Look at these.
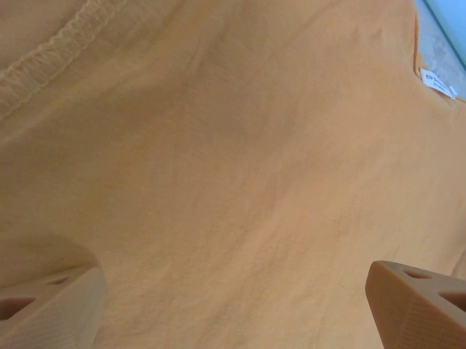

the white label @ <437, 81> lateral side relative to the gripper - Right
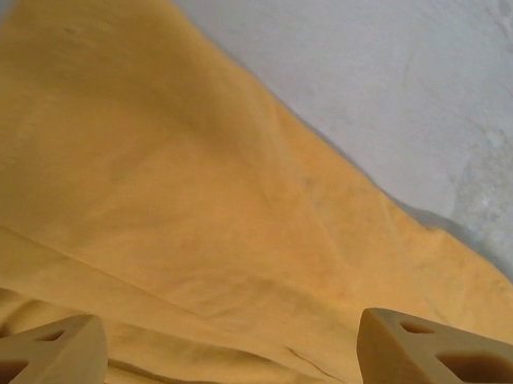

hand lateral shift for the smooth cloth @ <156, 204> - 24mm left
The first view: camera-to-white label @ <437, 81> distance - 258mm
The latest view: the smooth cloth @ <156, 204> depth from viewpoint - 135mm
